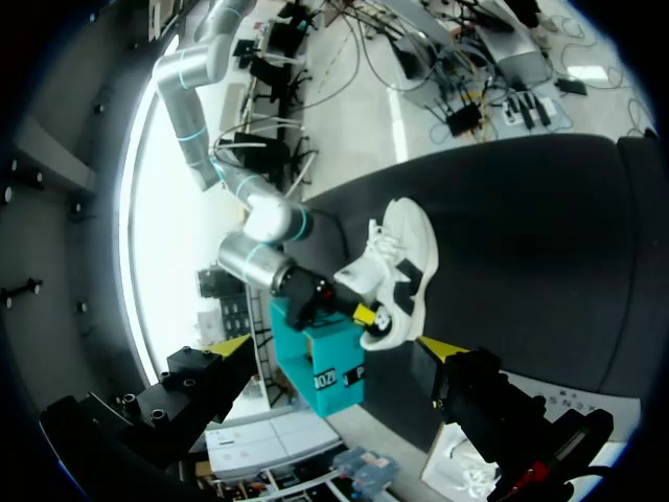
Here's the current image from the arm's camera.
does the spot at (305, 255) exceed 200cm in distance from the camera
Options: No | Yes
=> No
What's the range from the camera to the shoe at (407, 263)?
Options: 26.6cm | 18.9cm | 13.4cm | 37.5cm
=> 37.5cm
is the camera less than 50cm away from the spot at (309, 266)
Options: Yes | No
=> No
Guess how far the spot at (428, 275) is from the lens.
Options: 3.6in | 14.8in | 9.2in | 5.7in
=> 14.8in
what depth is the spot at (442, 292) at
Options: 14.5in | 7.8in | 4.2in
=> 14.5in
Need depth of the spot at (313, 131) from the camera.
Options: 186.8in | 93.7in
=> 93.7in
